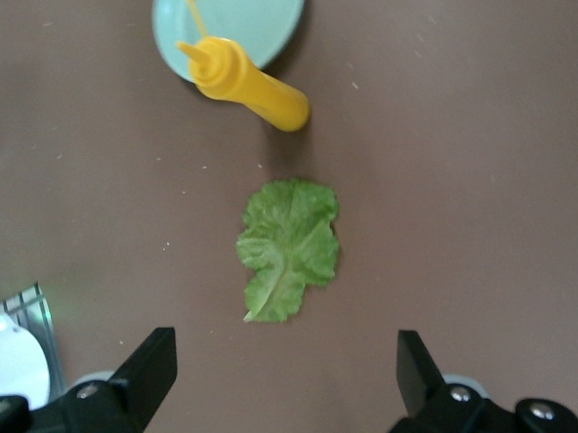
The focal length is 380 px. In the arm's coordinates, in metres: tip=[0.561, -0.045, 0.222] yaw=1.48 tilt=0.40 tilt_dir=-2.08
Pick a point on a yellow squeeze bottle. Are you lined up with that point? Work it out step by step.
Yellow squeeze bottle: pixel (222, 69)
Where the gripper would land: (383, 268)
Gap right in the picture ≈ -0.086 m
Gap up in the picture ≈ 0.160 m
Picture right, in the arm's axes = (cos(yaw), sin(yaw)) = (cos(1.48), sin(1.48)) = (0.091, 0.996)
Picture up, in the arm's axes = (-sin(yaw), cos(yaw)) = (-0.996, 0.091)
Move = gap right × picture right + gap up × picture up = -0.086 × (0.091, 0.996) + 0.160 × (-0.996, 0.091) = (-0.167, -0.071) m
Goal = tip + move = (0.561, -0.045) + (-0.167, -0.071) = (0.394, -0.116) m
Distance to move = √((-0.167)² + (-0.071)²) = 0.181 m
Lined up (within 0.02 m)? 0.181 ≥ 0.02, so no
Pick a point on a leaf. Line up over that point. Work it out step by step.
Leaf: pixel (289, 243)
Where the gripper would land: (383, 268)
Gap right in the picture ≈ -0.098 m
Gap up in the picture ≈ 0.024 m
Picture right, in the arm's axes = (cos(yaw), sin(yaw)) = (cos(1.48), sin(1.48)) = (0.091, 0.996)
Picture up, in the arm's axes = (-sin(yaw), cos(yaw)) = (-0.996, 0.091)
Move = gap right × picture right + gap up × picture up = -0.098 × (0.091, 0.996) + 0.024 × (-0.996, 0.091) = (-0.033, -0.095) m
Goal = tip + move = (0.561, -0.045) + (-0.033, -0.095) = (0.528, -0.140) m
Distance to move = √((-0.033)² + (-0.095)²) = 0.101 m
Lined up to begin with (within 0.02 m)? 0.101 ≥ 0.02, so no
